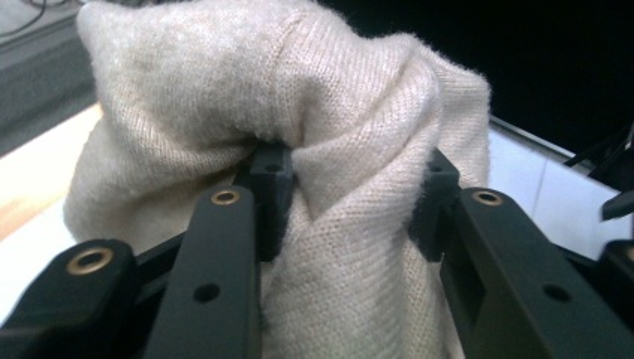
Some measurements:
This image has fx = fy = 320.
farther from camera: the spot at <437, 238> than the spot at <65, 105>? no
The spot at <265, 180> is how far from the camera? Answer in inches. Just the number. 3.3
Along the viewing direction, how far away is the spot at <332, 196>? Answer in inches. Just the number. 3.3
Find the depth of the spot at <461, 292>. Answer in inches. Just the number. 3.1
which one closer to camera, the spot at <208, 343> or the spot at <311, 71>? spot at <208, 343>
